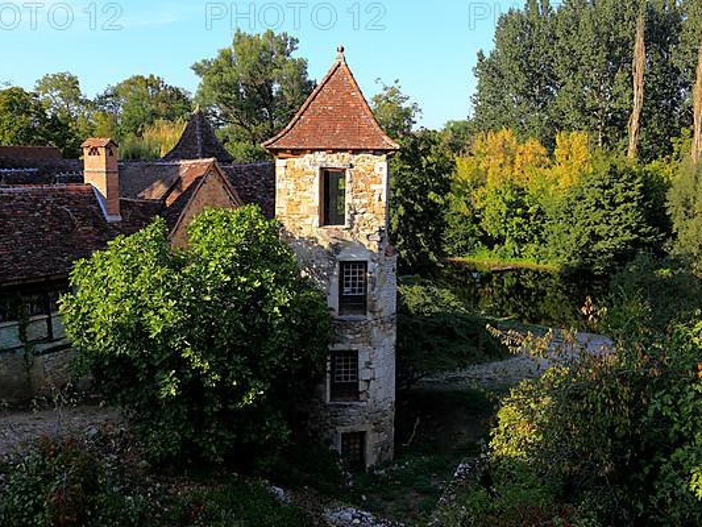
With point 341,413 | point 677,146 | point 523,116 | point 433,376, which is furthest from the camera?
point 523,116

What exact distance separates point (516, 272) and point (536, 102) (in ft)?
70.7

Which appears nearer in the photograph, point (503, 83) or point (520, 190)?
point (520, 190)

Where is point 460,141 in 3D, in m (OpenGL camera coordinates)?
(11.04, 12.32, -70.41)

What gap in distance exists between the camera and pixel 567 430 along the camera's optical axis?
12.2 m

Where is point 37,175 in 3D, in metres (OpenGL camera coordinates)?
(-13.44, 3.76, -29.44)

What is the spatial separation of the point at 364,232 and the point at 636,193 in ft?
112

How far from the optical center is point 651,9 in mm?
57920

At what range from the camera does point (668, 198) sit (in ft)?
147

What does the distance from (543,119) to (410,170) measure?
38.0 metres

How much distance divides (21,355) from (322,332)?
7.77 metres

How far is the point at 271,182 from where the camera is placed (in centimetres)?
2826

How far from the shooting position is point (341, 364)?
18.2 meters

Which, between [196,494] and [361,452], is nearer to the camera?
[196,494]

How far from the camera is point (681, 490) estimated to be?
10.9 meters

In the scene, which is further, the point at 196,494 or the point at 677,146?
the point at 677,146

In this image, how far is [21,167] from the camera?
30.0 m

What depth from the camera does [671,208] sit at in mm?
44148

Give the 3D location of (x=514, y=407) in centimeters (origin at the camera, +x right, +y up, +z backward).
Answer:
(326, -288, -1394)

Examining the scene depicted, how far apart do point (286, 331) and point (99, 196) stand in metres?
9.46

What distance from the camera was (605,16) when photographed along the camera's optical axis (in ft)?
191

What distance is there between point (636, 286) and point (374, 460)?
560 inches

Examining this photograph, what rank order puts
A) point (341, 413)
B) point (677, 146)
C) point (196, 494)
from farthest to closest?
point (677, 146) > point (341, 413) > point (196, 494)
